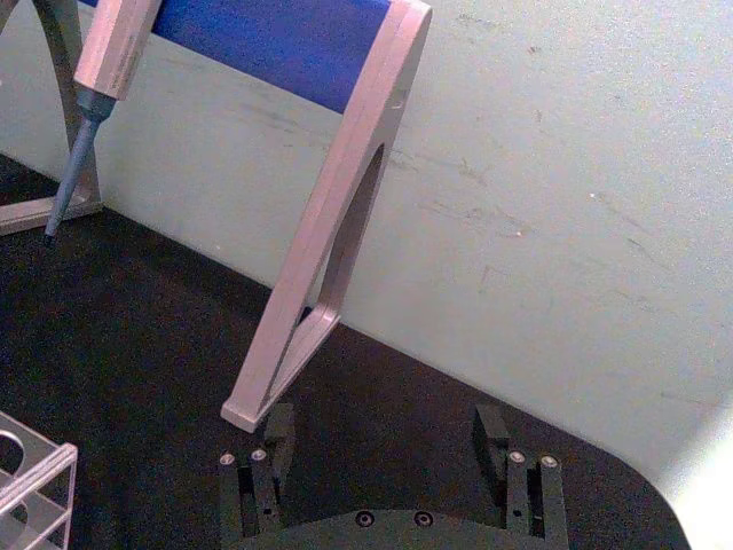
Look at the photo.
point (674, 534) observed depth = 14.0 inches
pixel of the rack = (36, 469)
